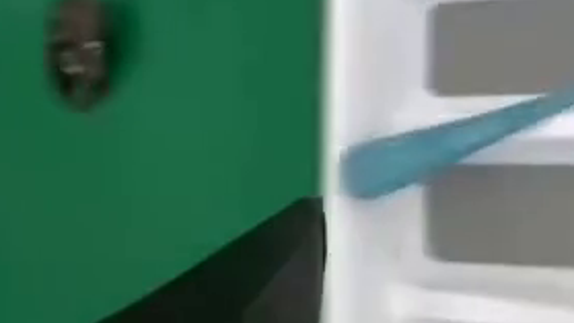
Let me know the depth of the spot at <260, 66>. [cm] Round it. 27
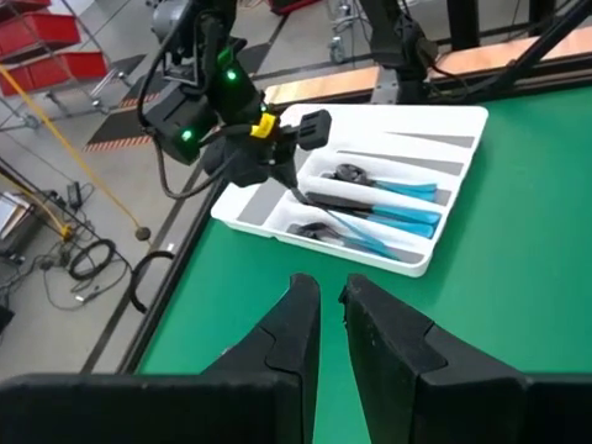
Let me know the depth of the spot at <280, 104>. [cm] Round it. 92
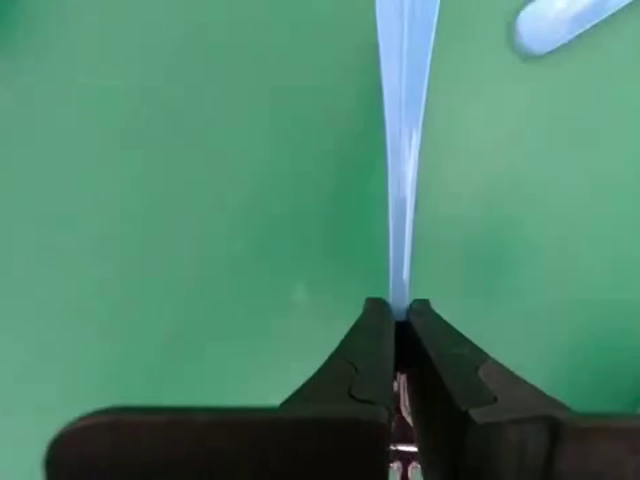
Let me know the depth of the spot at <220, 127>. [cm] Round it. 16
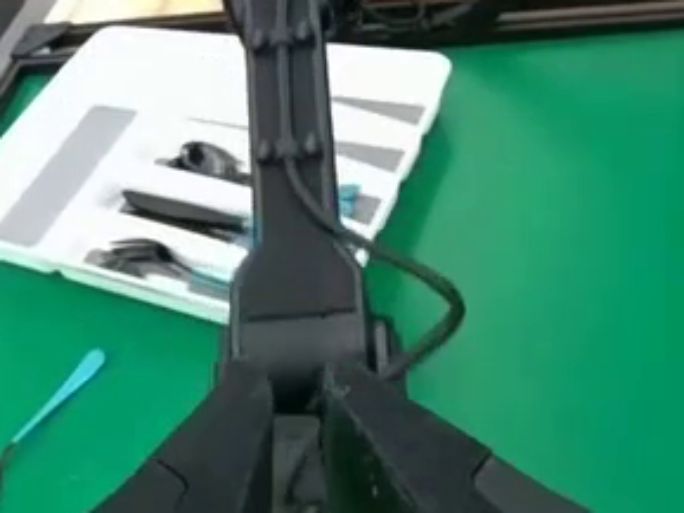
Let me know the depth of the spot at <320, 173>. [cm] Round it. 37
